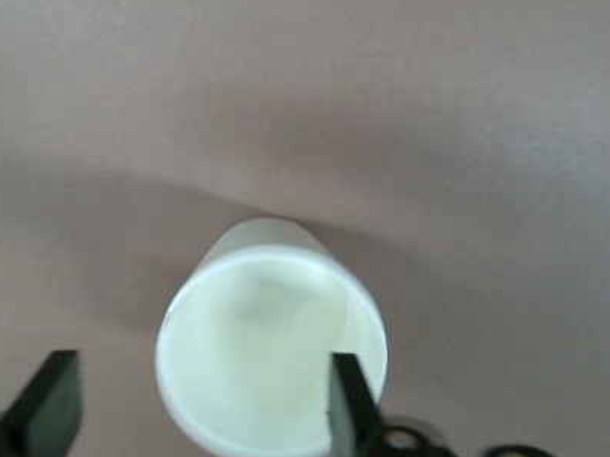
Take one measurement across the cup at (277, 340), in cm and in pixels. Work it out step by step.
Real size ~ 7.8 cm
Opposite edges: (188, 435), (345, 269)
Size in pixels = sqrt((345 - 188)**2 + (435 - 269)**2) = 228 px
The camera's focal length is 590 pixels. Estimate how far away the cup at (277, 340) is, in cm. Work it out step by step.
Depth = focal length * real size / size in pixels = 590 * 7.8 / 228 = 20.2 cm
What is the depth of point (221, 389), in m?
0.218
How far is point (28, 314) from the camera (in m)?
0.283
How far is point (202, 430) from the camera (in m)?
0.200
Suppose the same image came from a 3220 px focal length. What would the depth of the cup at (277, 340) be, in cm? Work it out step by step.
Depth = focal length * real size / size in pixels = 3220 * 7.8 / 228 = 110.2 cm
